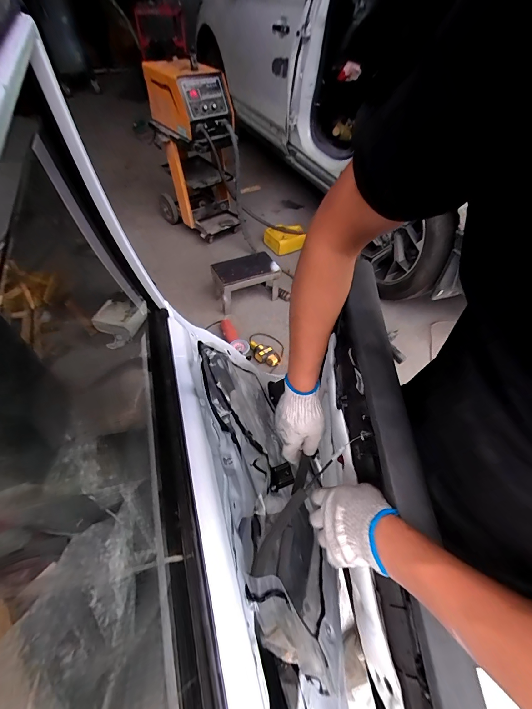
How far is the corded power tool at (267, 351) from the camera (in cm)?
148.4
